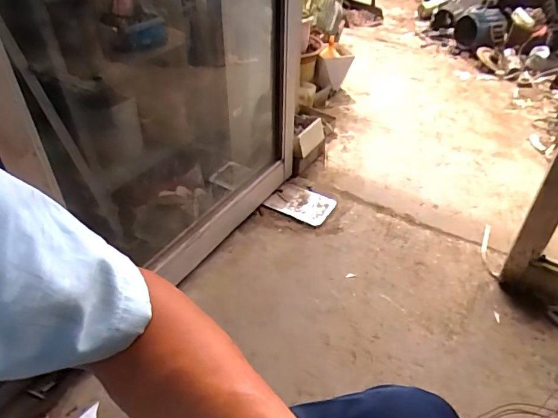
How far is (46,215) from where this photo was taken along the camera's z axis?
0.30 meters

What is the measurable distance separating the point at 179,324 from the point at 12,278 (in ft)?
0.41

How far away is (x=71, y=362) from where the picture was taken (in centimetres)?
31.7

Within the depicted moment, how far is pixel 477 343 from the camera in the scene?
1.00 metres

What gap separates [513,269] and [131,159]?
93.9 cm

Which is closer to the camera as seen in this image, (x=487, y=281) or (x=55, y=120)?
(x=55, y=120)

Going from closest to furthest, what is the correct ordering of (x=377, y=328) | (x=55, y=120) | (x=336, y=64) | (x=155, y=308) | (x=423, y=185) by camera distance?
(x=155, y=308), (x=55, y=120), (x=377, y=328), (x=423, y=185), (x=336, y=64)

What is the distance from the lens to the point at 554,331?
3.302 ft

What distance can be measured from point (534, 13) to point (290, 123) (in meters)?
1.58

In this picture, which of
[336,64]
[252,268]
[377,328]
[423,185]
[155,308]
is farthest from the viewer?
[336,64]

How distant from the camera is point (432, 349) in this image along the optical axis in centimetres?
99.1

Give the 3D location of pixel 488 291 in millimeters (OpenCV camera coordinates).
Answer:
(524, 207, 1100)

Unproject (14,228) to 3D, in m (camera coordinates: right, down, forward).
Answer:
(-0.148, 0.011, 0.258)

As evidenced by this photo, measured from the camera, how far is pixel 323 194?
1.40 m

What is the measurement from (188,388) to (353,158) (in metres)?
1.34

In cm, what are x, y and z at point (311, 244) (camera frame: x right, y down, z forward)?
(9.0, 9.9, 123.9)

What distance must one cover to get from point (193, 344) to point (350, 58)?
170.5cm

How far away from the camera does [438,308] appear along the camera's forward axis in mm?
1068

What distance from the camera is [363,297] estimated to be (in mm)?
1106

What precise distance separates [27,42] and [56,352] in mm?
650

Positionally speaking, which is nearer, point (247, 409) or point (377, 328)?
point (247, 409)

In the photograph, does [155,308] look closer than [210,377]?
No

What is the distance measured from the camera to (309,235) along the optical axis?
1.27 metres
